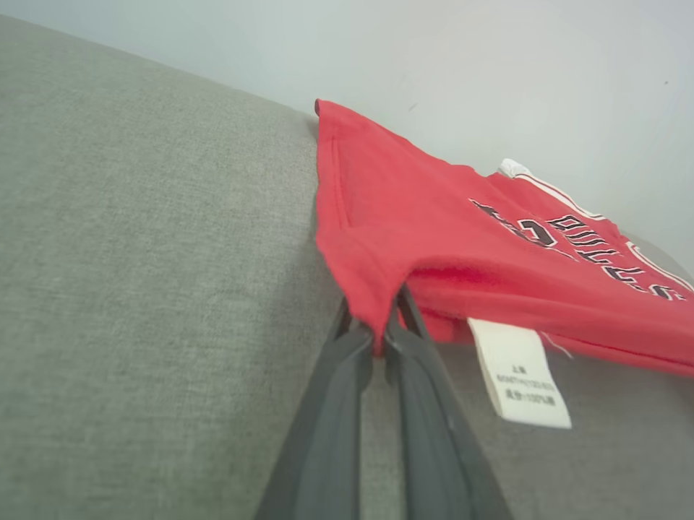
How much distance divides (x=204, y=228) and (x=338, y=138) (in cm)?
16.3

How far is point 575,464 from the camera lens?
168mm

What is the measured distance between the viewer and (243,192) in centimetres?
20.9

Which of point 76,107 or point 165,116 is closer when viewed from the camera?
point 76,107

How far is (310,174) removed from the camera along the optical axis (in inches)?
9.91

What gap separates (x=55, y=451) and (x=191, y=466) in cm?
4.0

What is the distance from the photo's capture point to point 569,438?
0.177 metres

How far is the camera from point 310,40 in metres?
0.472

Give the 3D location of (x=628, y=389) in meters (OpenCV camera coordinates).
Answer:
(0.193, 0.089, 0.223)

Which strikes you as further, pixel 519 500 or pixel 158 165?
pixel 158 165

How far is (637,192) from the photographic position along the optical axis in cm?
70.6

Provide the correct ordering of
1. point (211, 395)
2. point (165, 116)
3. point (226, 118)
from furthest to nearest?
point (226, 118) > point (165, 116) > point (211, 395)

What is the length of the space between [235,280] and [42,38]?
0.265 m

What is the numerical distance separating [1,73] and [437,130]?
0.519 m

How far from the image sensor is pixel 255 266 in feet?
0.572

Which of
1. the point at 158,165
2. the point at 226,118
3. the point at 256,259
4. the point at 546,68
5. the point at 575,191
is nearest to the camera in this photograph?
the point at 256,259

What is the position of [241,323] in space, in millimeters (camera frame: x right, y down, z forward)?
(-45, 27, 151)

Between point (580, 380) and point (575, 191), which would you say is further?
point (575, 191)

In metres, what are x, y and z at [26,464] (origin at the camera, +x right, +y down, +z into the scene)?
(-0.093, 0.059, 0.099)

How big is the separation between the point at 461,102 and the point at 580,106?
0.692 feet

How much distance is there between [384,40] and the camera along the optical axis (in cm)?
48.0

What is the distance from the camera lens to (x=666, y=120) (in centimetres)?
59.9

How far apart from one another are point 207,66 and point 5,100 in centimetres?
33.2
